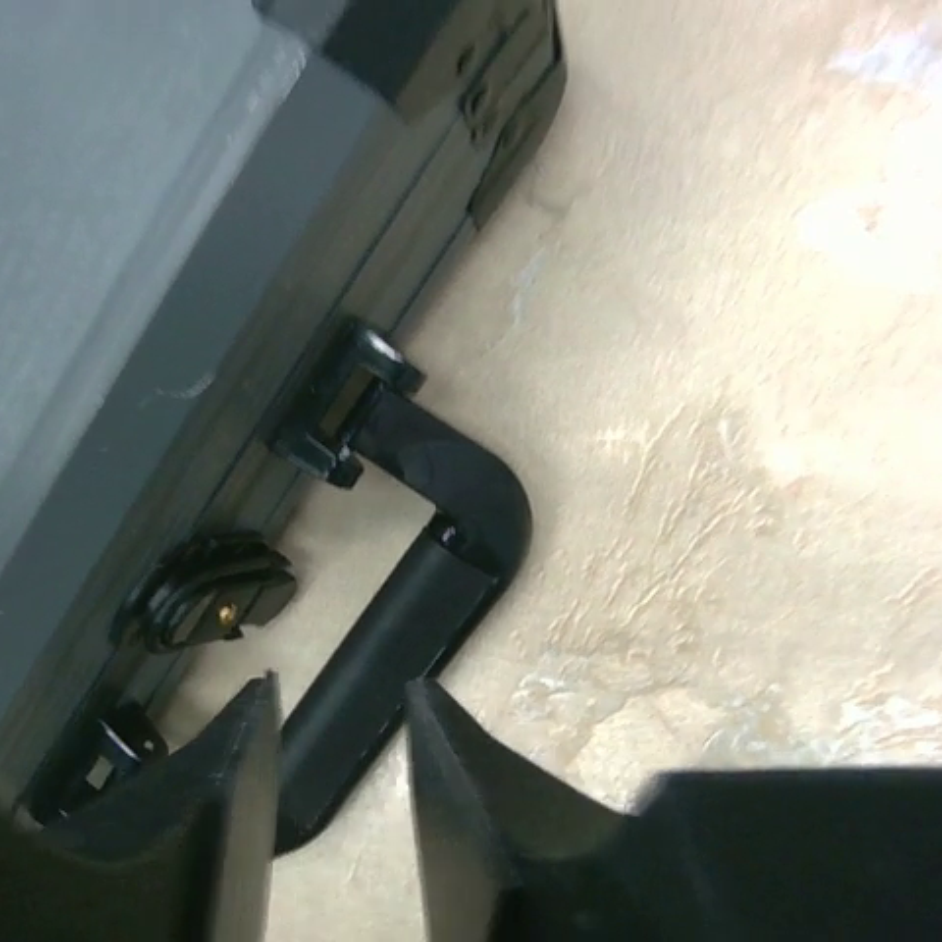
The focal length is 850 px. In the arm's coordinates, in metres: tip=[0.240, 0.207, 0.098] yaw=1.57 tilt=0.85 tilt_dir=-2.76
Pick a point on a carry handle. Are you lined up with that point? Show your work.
Carry handle: at (460, 564)
Spot straight below the gripper: (459, 633)
Error right in the picture ≈ 0.002 m
Error up in the picture ≈ 0.018 m
Picture right, in the arm's axes = (cos(yaw), sin(yaw)) = (cos(1.57), sin(1.57)) = (0.001, 1.000)
Picture up, in the arm's axes = (-sin(yaw), cos(yaw)) = (-1.000, 0.001)
Move = error right × picture right + error up × picture up = 0.002 × (0.001, 1.000) + 0.018 × (-1.000, 0.001) = (-0.018, 0.002) m
Goal = tip + move = (0.240, 0.207) + (-0.018, 0.002) = (0.222, 0.209) m
Length of the move = √((-0.018)² + 0.002²) = 0.018 m
Lined up (within 0.02 m)? 0.018 < 0.02, so yes
